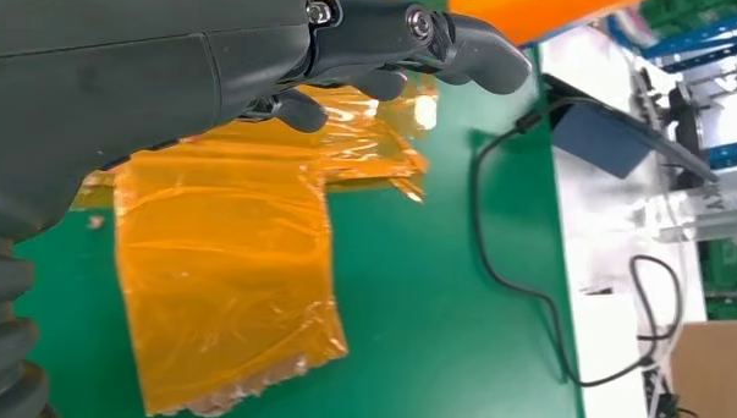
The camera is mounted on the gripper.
pixel x=111, y=177 depth estimate: 24.5 centimetres.
pixel x=191, y=154 camera depth: 26.9 centimetres.
farther of pixel x=516, y=21 and pixel x=55, y=237: Pixel x=516, y=21.
pixel x=59, y=368 depth: 21.8 centimetres.
pixel x=55, y=237 to pixel x=191, y=154 dist: 7.3 centimetres.
dist pixel x=111, y=177 to pixel x=516, y=21: 33.0 centimetres.
